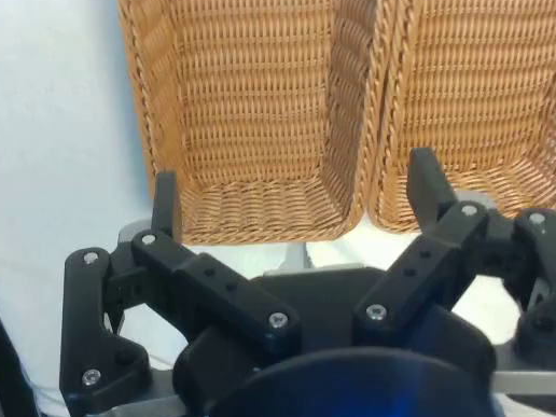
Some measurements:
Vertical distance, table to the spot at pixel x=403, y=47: 0.04 m
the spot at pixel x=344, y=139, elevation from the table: 0.02 m
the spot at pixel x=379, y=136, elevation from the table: 0.04 m
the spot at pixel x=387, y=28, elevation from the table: 0.04 m
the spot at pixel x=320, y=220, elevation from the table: 0.04 m
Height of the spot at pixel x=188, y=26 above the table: 0.00 m
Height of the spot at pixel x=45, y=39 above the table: 0.00 m
